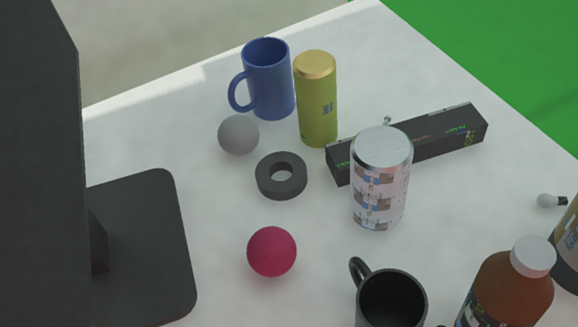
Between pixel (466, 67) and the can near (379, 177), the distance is 1752 mm.
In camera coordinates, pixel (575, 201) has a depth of 465 mm.
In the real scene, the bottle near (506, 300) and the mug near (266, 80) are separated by 404 mm, point to point.
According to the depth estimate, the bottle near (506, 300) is 379 mm from the camera.
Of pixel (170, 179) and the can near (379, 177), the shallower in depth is the can near (379, 177).
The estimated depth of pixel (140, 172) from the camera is 661 mm.
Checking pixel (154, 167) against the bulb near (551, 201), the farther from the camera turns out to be pixel (154, 167).
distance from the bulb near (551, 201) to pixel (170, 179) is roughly 475 mm
